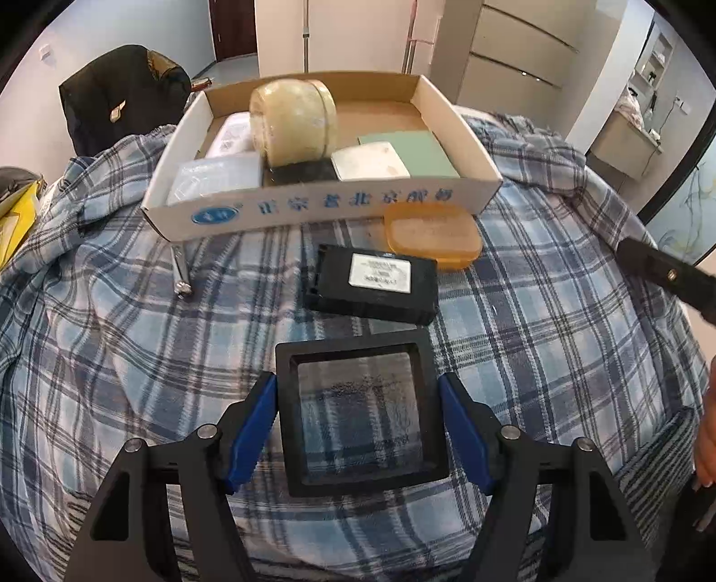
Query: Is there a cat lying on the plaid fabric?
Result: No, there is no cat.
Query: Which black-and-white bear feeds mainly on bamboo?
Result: The giant panda.
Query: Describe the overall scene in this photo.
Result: A gripper with blue pads reaches in from the bottom edge around a square black frame with a clear middle, resting on blue plaid fabric. Beyond it are a black box-shaped item, a translucent orange case and an open cardboard box holding assorted items. A dark chair and pale walls show in the room behind.
Query: How far is the orange lidded case at x=431, y=233 from where the picture was taken, in inches? Round it. Answer in JSON.
Result: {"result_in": 6}
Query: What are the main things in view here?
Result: Plaid fabric, a square black frame, a black box-shaped item with a label, an orange case, a small metallic item, an open box of items, a dark chair and a gripper.
